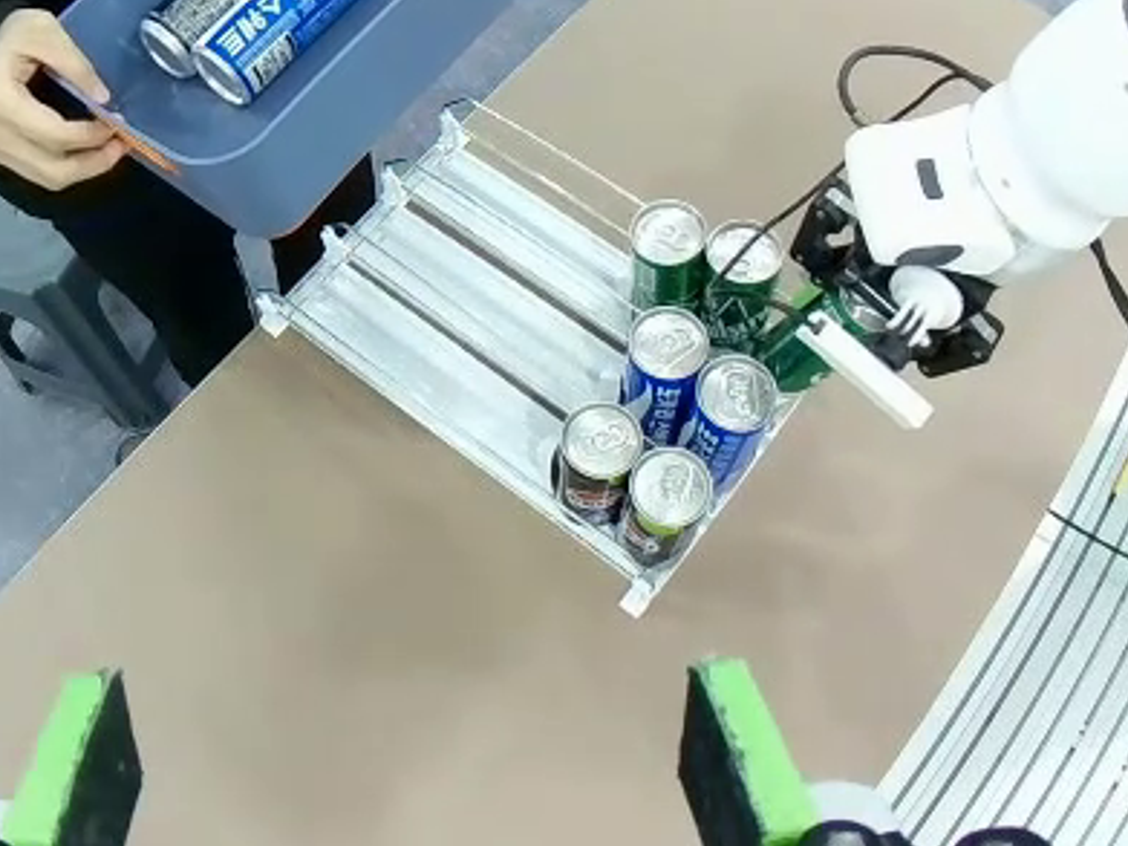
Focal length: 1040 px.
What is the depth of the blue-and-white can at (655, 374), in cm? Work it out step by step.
True size ≈ 4.4 cm
Edges: (626, 367), (693, 383)
Size in pixels = √((693 − 626)² + (383 − 367)²) = 69 px
Distance from the camera = focal length × true size ÷ size in pixels = 1040 × 4.4 ÷ 69 = 66.3 cm
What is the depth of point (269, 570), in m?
0.757
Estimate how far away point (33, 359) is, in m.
1.842
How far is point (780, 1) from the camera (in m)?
0.931
